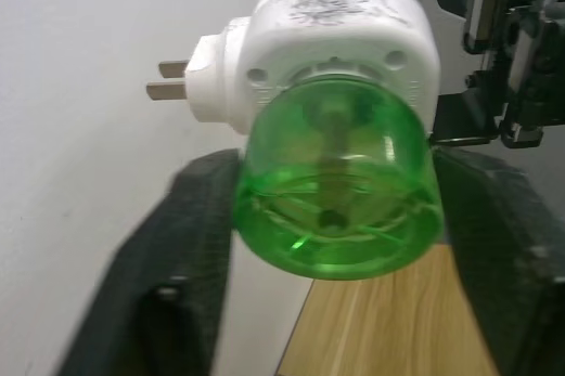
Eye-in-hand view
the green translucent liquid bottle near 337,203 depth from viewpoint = 9 cm
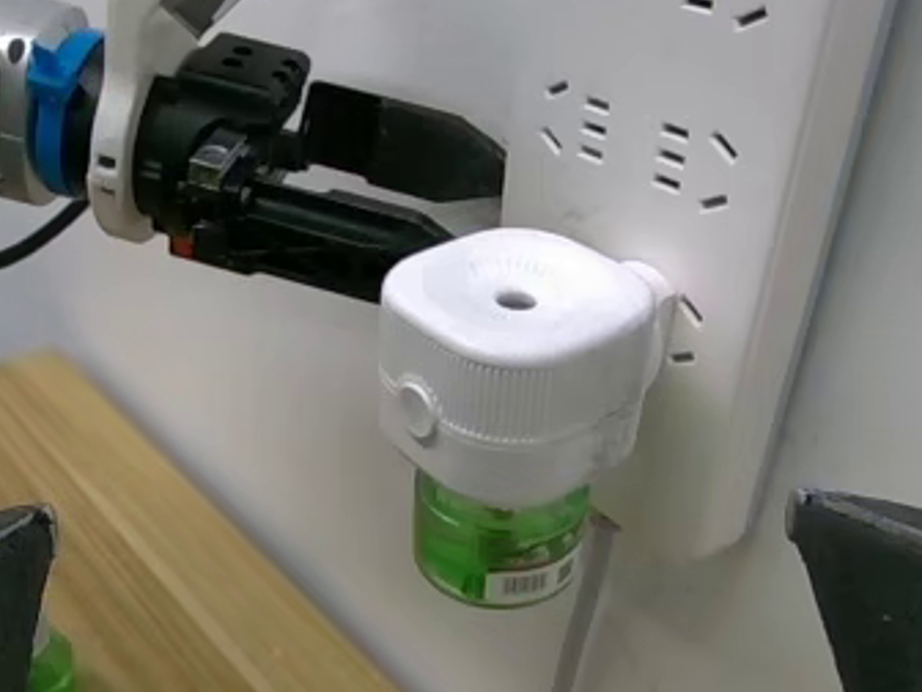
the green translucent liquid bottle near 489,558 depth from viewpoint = 24 cm
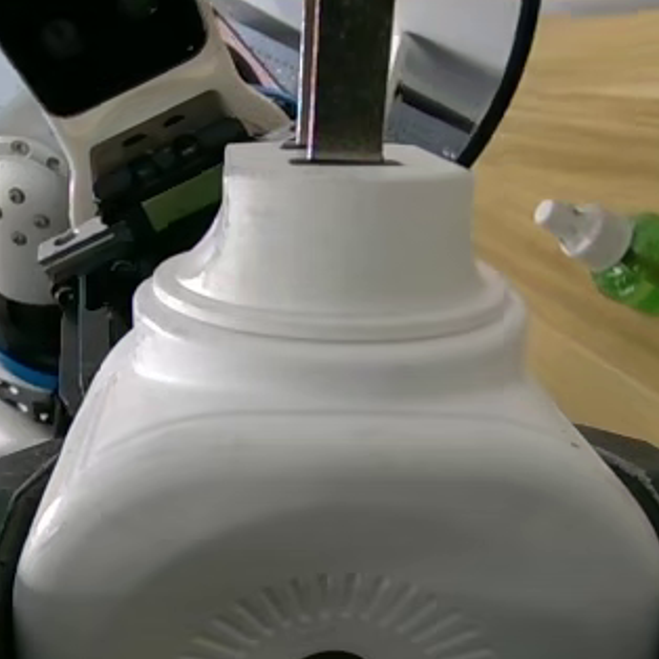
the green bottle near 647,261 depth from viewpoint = 38 cm
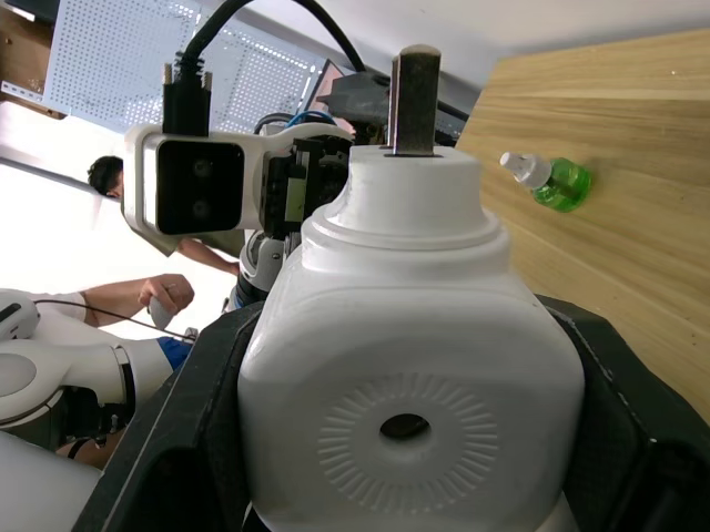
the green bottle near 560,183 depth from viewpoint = 37 cm
